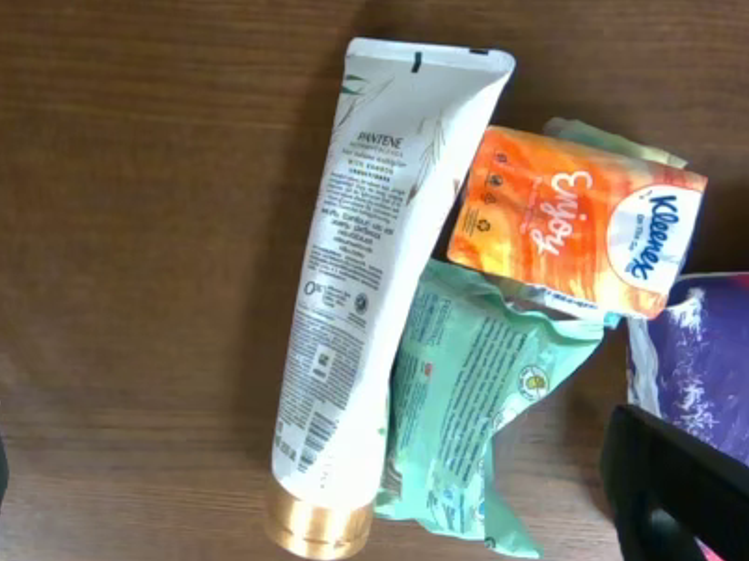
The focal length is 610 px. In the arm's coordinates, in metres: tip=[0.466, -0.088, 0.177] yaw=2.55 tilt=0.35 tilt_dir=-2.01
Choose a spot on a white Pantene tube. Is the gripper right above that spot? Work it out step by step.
White Pantene tube: pixel (420, 94)
Going straight down, the gripper lands at: (326, 272)
Gap right in the image ≈ 0.035 m
Gap up in the image ≈ 0.070 m
Image right, in the arm's axes = (cos(yaw), sin(yaw)) = (cos(2.55), sin(2.55)) = (-0.830, 0.558)
Image up, in the arm's axes = (-sin(yaw), cos(yaw)) = (-0.558, -0.830)
Move = gap right · image right + gap up · image up = 0.035 · (-0.830, 0.558) + 0.070 · (-0.558, -0.830) = (-0.068, -0.039) m
Target = tip + move = (0.466, -0.088) + (-0.068, -0.039) = (0.398, -0.127) m
Length of the move = √((-0.068)² + (-0.039)²) = 0.078 m
Lined up (within 0.02 m)? 0.078 ≥ 0.02, so no
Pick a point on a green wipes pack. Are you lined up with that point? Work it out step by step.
Green wipes pack: pixel (485, 355)
Going straight down, the gripper lands at: (326, 272)
Gap right in the image ≈ 0.061 m
Gap up in the image ≈ -0.028 m
Image right, in the arm's axes = (cos(yaw), sin(yaw)) = (cos(2.55), sin(2.55)) = (-0.830, 0.558)
Image up, in the arm's axes = (-sin(yaw), cos(yaw)) = (-0.558, -0.830)
Move = gap right · image right + gap up · image up = 0.061 · (-0.830, 0.558) + (-0.028) · (-0.558, -0.830) = (-0.035, 0.057) m
Target = tip + move = (0.466, -0.088) + (-0.035, 0.057) = (0.431, -0.031) m
Length of the move = √((-0.035)² + 0.057²) = 0.067 m
Lined up (within 0.02 m)? 0.067 ≥ 0.02, so no
